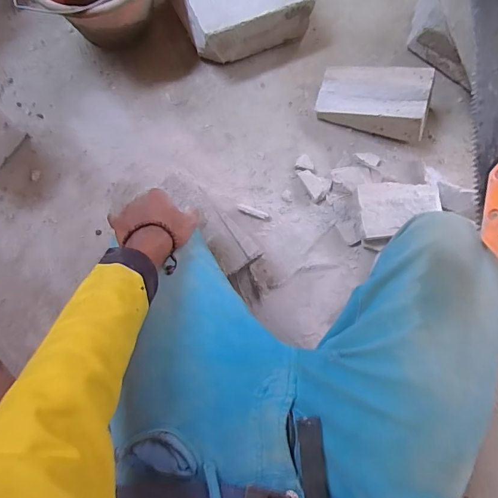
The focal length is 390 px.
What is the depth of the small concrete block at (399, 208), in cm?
71.6
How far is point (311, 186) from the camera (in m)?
0.734
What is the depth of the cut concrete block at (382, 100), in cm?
73.2
